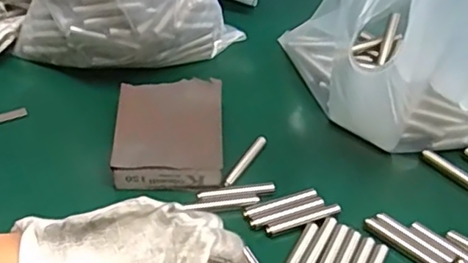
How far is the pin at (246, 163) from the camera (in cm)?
38.0
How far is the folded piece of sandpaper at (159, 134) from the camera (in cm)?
38.0
